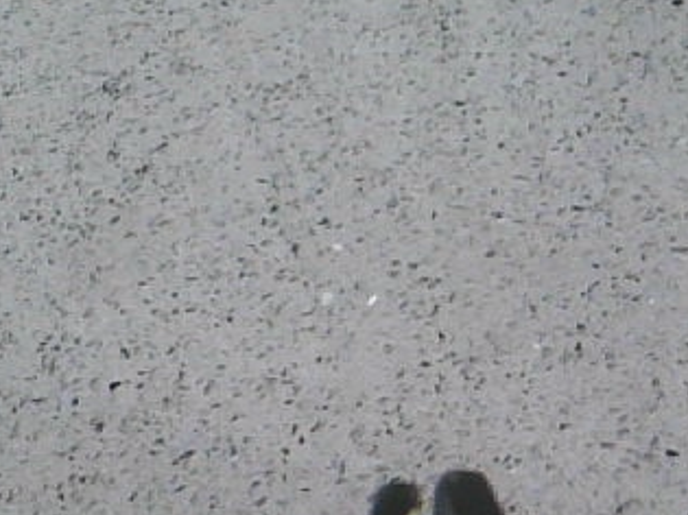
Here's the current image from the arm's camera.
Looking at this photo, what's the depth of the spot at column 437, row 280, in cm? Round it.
The depth is 27 cm.
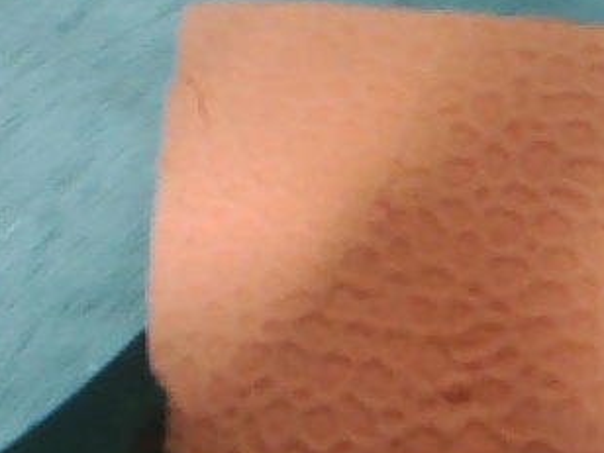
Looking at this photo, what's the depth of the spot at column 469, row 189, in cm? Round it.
The depth is 9 cm.
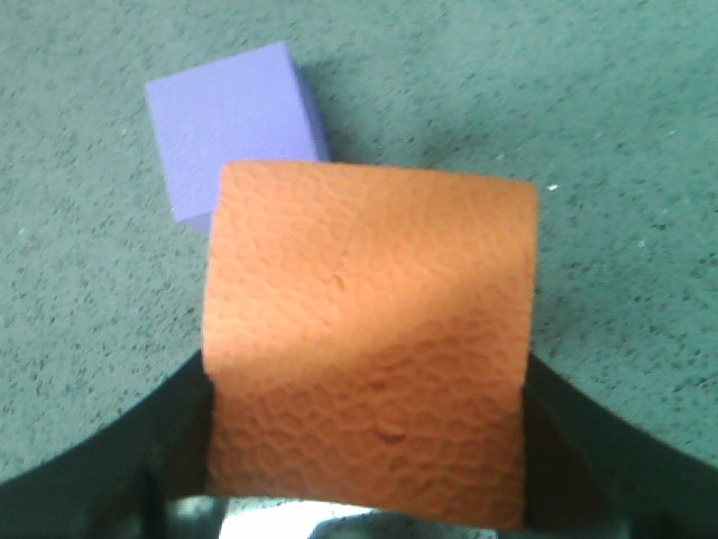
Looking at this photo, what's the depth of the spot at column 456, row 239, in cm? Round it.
The depth is 10 cm.
